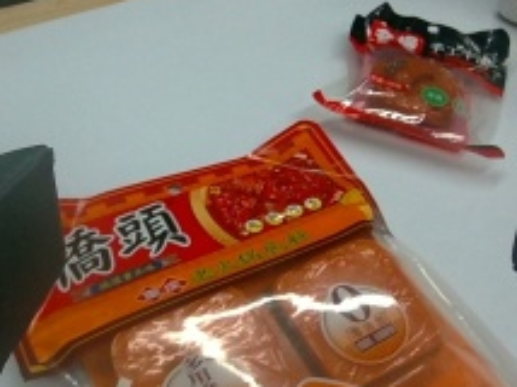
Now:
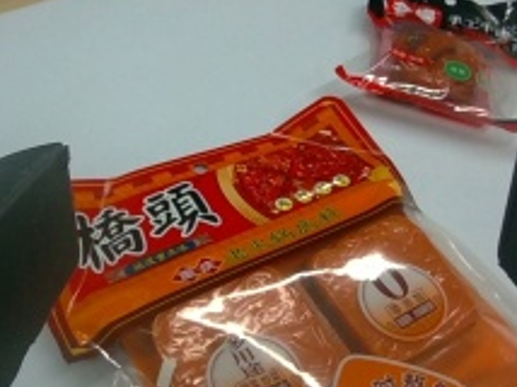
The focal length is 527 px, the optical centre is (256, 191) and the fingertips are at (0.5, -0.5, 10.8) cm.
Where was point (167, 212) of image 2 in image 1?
[137, 232]
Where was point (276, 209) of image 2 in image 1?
[246, 231]
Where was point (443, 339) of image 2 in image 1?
[403, 364]
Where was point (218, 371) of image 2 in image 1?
out of view
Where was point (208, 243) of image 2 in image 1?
[176, 263]
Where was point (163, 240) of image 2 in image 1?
[130, 260]
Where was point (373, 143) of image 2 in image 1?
[347, 167]
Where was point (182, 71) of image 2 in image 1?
[164, 94]
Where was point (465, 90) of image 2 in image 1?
[441, 116]
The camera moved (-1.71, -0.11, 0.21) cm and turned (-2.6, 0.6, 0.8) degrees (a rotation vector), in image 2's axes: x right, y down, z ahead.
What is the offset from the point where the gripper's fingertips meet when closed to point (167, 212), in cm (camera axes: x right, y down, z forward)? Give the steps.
Same point in image 1: (137, 232)
Lens distortion: small
With the camera's turn undone = (137, 232) rotated by (2.6, -0.6, -0.8) degrees = (132, 210)
Disparity in x = 132 - 167 = -35 px
Pixels from centre = 132 - 256 = -124 px
Depth = (focal length * move right - pixels from centre * move ahead) / disparity = (527 * (-1.71) - (-124) * 0.21) / (-35) = (-901.17 - (-26.04)) / (-35) = -875.13 / (-35) = 25.0 cm
Right of the camera = (x - centre x) * depth / focal length = (167 - 256) * 25.0 / 527 = -4.2 cm
Down from the camera = (y - centre y) * depth / focal length = (212 - 191) * 25.0 / 527 = 1.0 cm
Offset = (right, down, depth) - fingertips = (-4.2, 1.0, 25.0) - (0.5, -0.5, 10.8) = (-4.7, 1.5, 14.2) cm
Would the fingertips close on that exact spot? no
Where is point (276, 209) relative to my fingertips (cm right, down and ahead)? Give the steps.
Same point in image 1: (246, 231)
Lens distortion: small
With the camera's turn undone = (246, 231) rotated by (2.6, -0.6, -0.8) degrees = (241, 207)
Disparity in x = 241 - 276 = -35 px
Pixels from centre = 241 - 256 = -15 px
Depth = (focal length * move right - pixels from centre * move ahead) / disparity = (527 * (-1.71) - (-15) * 0.21) / (-35) = (-901.17 - (-3.15)) / (-35) = -898.02 / (-35) = 25.7 cm
Right of the camera = (x - centre x) * depth / focal length = (276 - 256) * 25.7 / 527 = 1.0 cm
Down from the camera = (y - centre y) * depth / focal length = (209 - 191) * 25.7 / 527 = 0.9 cm
Offset = (right, down, depth) - fingertips = (1.0, 0.9, 25.7) - (0.5, -0.5, 10.8) = (0.5, 1.4, 14.9) cm
Would the fingertips close on that exact spot? no
